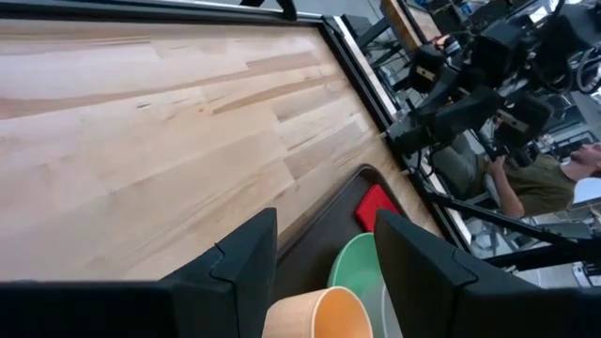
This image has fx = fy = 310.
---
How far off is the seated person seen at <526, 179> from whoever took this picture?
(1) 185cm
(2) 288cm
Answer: 1
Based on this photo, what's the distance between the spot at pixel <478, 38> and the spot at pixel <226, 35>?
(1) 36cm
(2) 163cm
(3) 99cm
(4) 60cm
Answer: 1
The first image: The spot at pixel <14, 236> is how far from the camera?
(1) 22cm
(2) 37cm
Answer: 1
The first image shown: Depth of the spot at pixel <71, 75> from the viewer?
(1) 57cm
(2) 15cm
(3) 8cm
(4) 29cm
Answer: 4
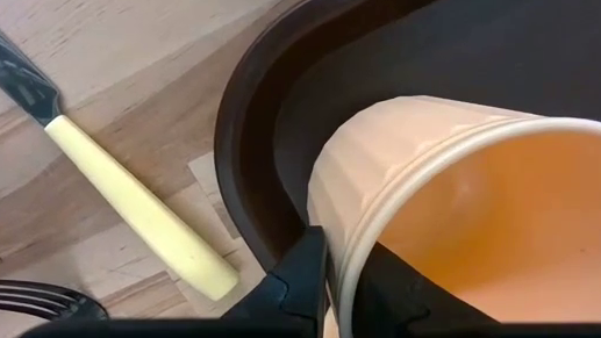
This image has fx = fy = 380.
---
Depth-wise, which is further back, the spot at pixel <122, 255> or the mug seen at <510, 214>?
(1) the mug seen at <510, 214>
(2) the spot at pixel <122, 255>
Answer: 2
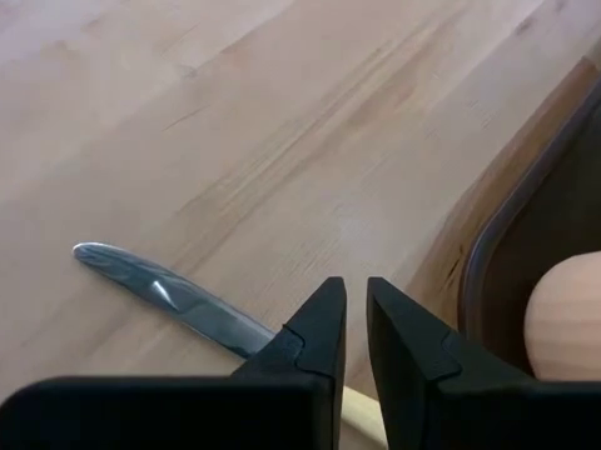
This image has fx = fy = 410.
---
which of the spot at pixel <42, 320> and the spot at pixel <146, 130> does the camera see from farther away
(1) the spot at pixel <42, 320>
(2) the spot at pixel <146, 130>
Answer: 2
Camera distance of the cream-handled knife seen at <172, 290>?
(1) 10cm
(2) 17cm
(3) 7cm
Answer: 2
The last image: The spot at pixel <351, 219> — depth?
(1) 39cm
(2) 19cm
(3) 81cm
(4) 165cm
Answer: 2
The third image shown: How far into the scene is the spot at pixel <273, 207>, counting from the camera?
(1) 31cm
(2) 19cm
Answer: 2
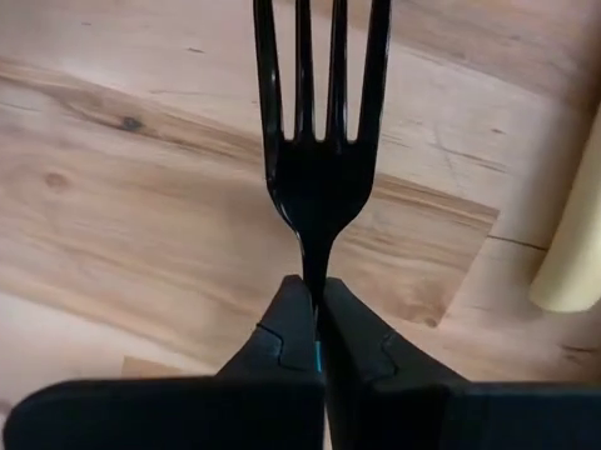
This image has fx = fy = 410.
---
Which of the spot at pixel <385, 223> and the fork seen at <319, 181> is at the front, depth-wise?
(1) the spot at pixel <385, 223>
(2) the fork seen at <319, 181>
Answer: 2
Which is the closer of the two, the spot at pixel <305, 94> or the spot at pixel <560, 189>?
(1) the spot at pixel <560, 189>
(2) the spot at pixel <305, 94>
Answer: 2
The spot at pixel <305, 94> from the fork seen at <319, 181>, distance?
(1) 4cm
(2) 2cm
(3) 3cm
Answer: 2
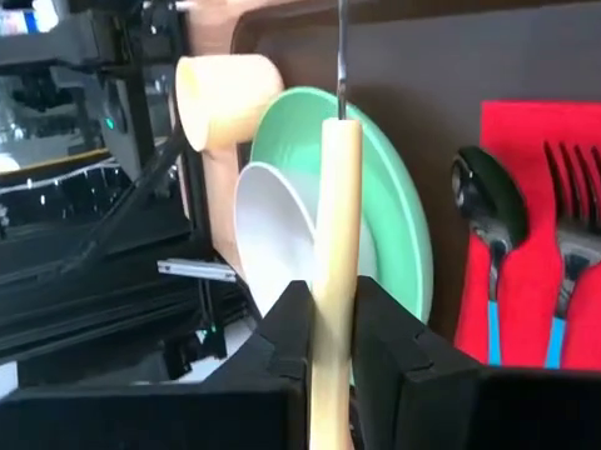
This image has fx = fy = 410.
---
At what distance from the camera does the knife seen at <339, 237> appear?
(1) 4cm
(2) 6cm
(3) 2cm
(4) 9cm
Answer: 4
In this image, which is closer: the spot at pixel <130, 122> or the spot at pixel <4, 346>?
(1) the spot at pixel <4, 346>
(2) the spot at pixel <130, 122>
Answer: 2
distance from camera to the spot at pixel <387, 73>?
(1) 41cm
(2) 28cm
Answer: 2
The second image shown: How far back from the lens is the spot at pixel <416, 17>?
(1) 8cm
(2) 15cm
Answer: 2
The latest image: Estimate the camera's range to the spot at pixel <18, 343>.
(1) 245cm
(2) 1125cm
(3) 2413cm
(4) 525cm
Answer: 1
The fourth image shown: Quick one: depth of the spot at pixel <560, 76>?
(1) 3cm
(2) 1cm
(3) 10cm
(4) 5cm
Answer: 3
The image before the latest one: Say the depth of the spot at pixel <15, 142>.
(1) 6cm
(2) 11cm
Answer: 2
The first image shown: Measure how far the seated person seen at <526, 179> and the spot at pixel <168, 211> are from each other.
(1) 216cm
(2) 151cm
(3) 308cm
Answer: 1
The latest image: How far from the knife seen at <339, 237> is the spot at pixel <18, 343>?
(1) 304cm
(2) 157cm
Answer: 1
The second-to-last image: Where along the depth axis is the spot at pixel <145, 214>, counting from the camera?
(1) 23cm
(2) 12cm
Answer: 2
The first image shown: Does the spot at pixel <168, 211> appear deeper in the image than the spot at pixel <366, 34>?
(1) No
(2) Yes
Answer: 1
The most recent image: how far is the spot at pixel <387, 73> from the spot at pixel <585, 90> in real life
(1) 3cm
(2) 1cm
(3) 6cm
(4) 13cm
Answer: 4
